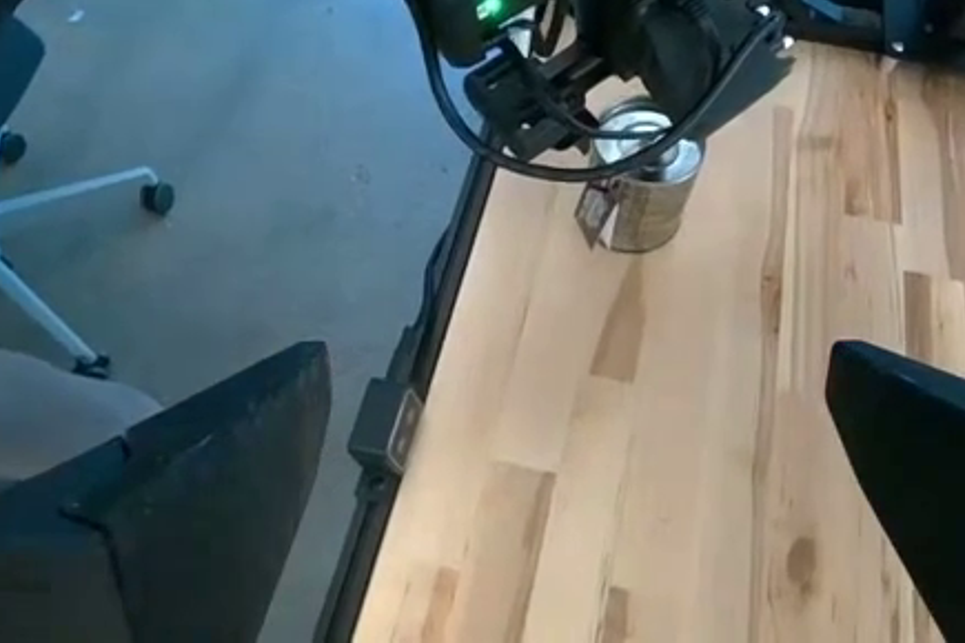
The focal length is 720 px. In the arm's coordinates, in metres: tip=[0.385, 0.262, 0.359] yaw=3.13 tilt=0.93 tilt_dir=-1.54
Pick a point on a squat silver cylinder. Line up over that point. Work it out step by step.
Squat silver cylinder: at (648, 196)
Spot straight below the gripper: (575, 614)
Offset right in the image ≈ 0.055 m
Offset up in the image ≈ 0.242 m
Image right, in the arm's axes = (cos(yaw), sin(yaw)) = (cos(3.13), sin(3.13)) = (-1.000, 0.012)
Image up, in the arm's axes = (-sin(yaw), cos(yaw)) = (-0.012, -1.000)
Move = offset right × image right + offset up × image up = 0.055 × (-1.000, 0.012) + 0.242 × (-0.012, -1.000) = (-0.058, -0.241) m
New position = tip + move = (0.385, 0.262) + (-0.058, -0.241) = (0.327, 0.021) m
Distance to move = √((-0.058)² + (-0.241)²) = 0.248 m
Already lined up (within 0.02 m)? 0.248 ≥ 0.02, so no
